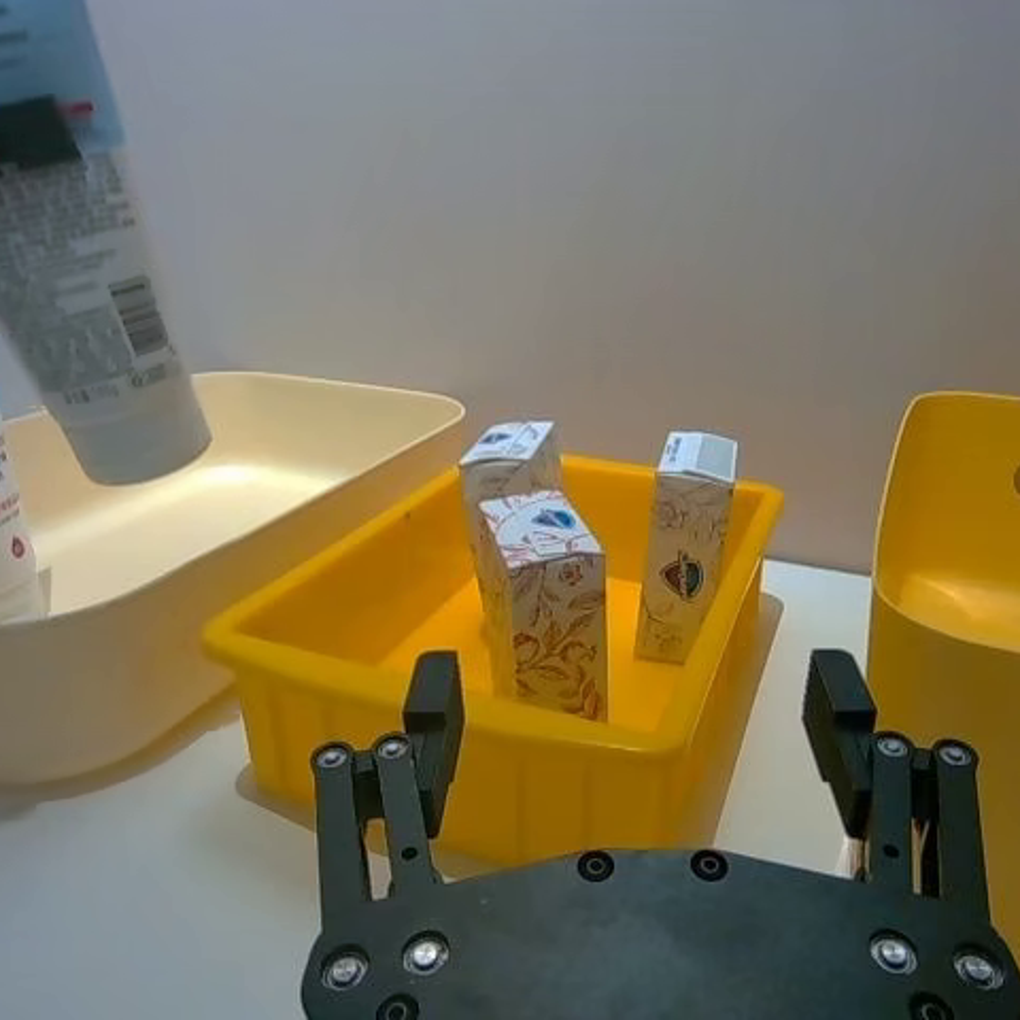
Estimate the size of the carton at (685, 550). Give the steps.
Physical span ≈ 11.2 cm
Endpoints: (669, 661), (702, 434)
Span in the image = √((702 − 669)² + (661 − 434)²) = 229 px
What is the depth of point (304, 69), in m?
0.530
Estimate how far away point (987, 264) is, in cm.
43.6
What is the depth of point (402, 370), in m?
0.589
